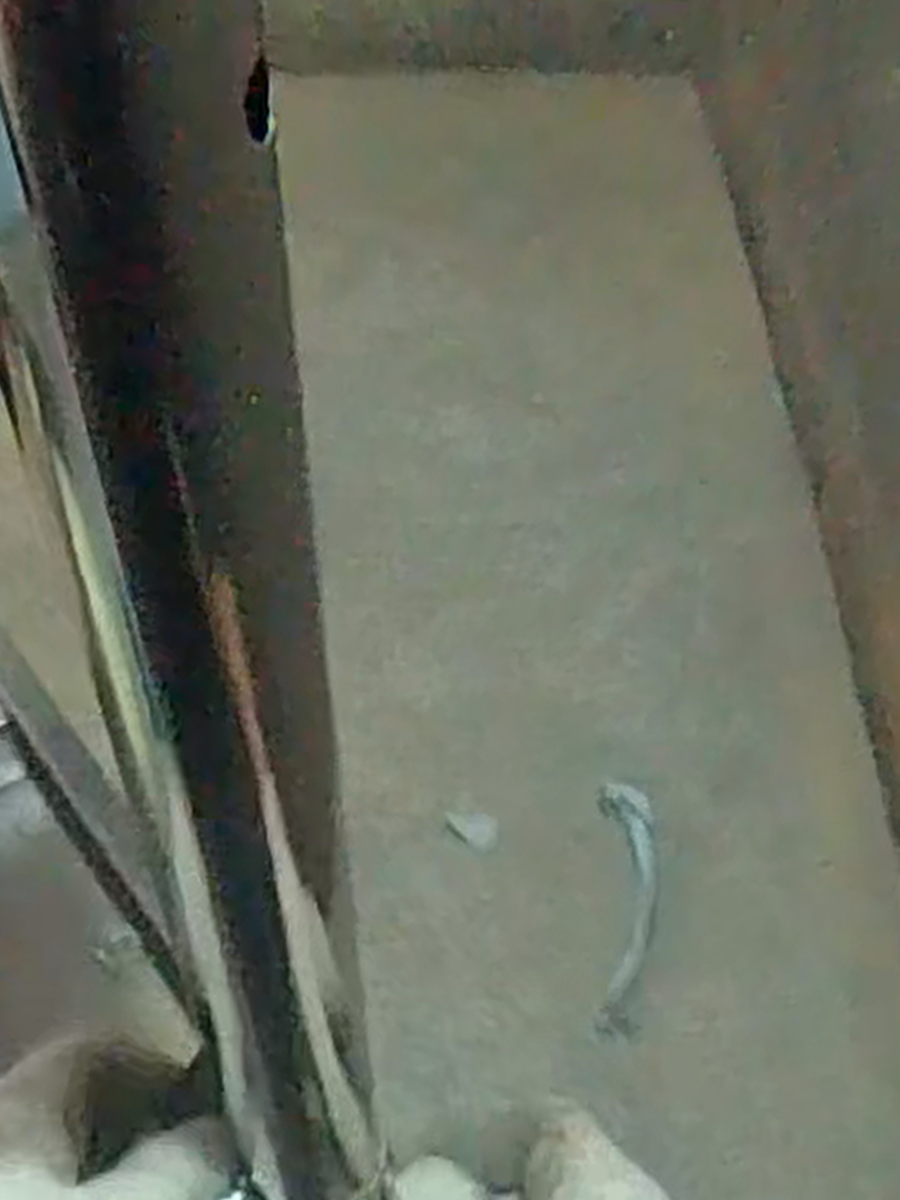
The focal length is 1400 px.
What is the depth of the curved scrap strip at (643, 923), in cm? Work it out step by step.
Endpoints: (621, 781), (621, 1034)
Actual span ≈ 15.4 cm
Apparent span = 1034 - 781 = 253 px
Distance = focal length × actual span / apparent span = 1400 × 15.4 / 253 = 85.2 cm
